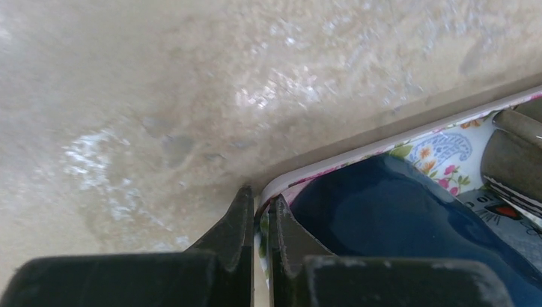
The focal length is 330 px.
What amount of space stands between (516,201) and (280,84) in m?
0.141

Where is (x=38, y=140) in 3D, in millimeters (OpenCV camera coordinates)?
(-82, -5, 112)

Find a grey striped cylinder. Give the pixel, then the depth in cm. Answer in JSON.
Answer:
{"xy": [533, 169], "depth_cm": 15.8}

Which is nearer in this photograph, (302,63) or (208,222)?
(302,63)

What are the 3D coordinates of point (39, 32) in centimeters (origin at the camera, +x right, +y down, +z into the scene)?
(-7.1, -3.7, 9.8)

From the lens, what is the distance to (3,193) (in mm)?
117

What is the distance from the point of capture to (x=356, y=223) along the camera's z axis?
0.411 ft

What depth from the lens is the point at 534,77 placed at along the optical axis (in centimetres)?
16.6

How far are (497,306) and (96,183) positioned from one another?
131 millimetres

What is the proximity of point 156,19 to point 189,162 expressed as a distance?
0.056 m

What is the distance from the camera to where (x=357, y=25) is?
0.126 metres

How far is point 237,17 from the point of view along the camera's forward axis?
11.3cm

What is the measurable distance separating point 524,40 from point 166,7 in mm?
160

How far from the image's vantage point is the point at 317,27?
0.123 metres

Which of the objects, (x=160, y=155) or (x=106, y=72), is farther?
(x=160, y=155)

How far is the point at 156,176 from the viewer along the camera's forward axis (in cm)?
13.3

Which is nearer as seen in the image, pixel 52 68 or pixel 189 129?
pixel 52 68

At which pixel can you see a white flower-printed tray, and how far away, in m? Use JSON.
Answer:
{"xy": [458, 153], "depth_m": 0.171}

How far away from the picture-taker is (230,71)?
0.396 feet
